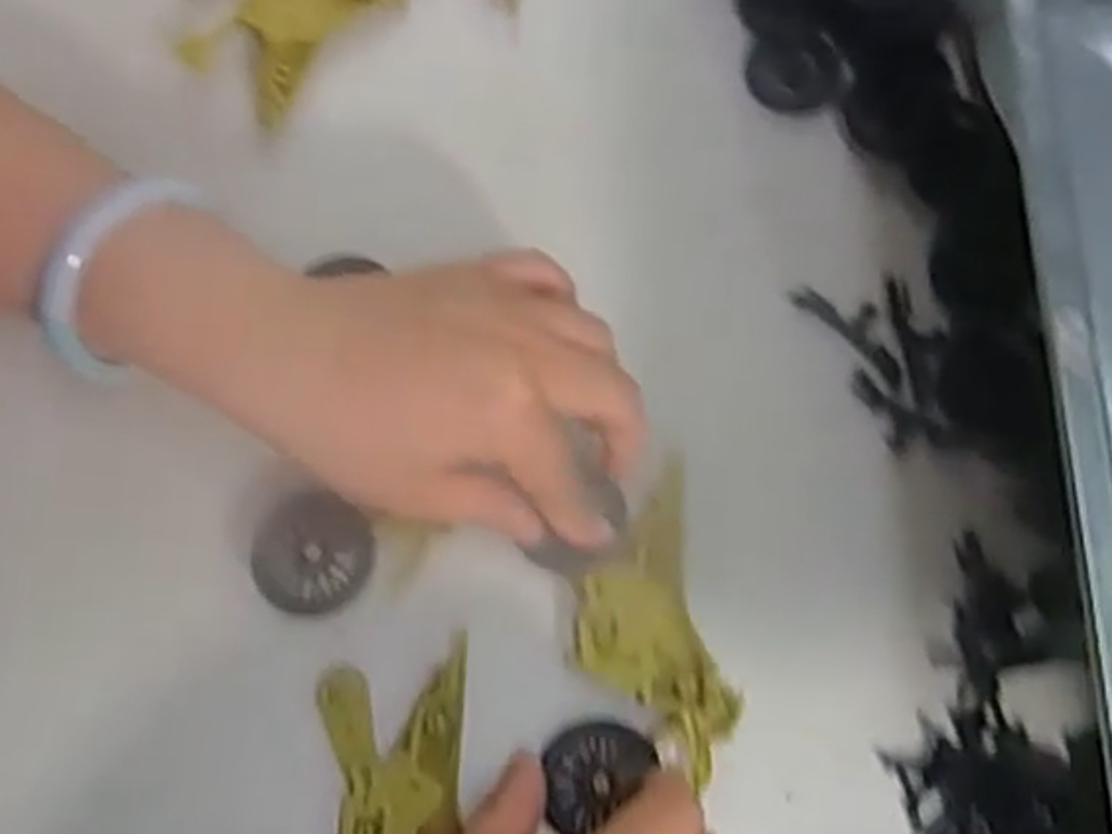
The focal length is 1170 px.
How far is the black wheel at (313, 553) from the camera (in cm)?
36.8
